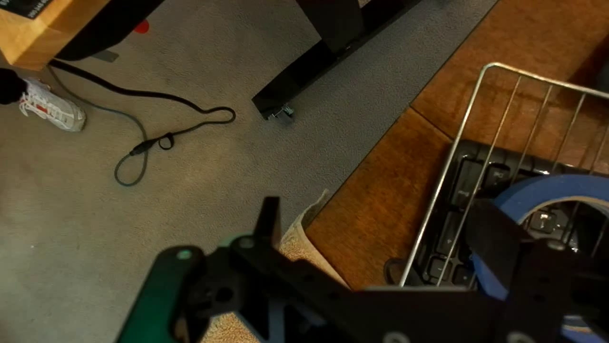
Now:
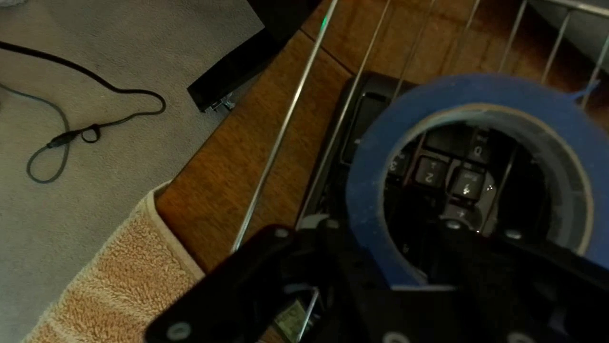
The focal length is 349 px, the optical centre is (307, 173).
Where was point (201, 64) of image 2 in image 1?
[260, 73]
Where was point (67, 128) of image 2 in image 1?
[145, 137]
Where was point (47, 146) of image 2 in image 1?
[130, 154]
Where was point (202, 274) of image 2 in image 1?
[343, 281]
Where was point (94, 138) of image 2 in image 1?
[169, 145]
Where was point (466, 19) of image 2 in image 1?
[542, 98]
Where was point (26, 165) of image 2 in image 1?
[114, 170]
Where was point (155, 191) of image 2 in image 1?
[301, 221]
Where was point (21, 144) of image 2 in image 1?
[107, 152]
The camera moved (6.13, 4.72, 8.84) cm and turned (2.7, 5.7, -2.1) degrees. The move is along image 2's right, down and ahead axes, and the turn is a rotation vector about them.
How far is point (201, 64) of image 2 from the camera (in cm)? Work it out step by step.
Same point in image 1: (260, 73)
Lens distortion: small
Corrected for the turn = (260, 73) rotated by (-2.7, -5.7, 2.1) degrees = (228, 87)
Disparity in x = 228 - 201 = 27 px
Pixels from centre = 228 - 307 = -79 px
Depth = (focal length * move right - pixels from centre * move ahead) / disparity = (349 * 6.13 - (-79) * 8.84) / 27 = (2139.37 - (-698.36)) / 27 = 2837.73 / 27 = 105.1 cm
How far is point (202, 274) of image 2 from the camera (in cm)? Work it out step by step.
Same point in image 1: (343, 281)
Lens distortion: small
Corrected for the turn = (343, 281) rotated by (-2.7, -5.7, 2.1) degrees = (304, 299)
Disparity in x = 304 - 202 = 102 px
Pixels from centre = 304 - 307 = -3 px
Depth = (focal length * move right - pixels from centre * move ahead) / disparity = (349 * 6.13 - (-3) * 8.84) / 102 = (2139.37 - (-26.52)) / 102 = 2165.89 / 102 = 21.2 cm
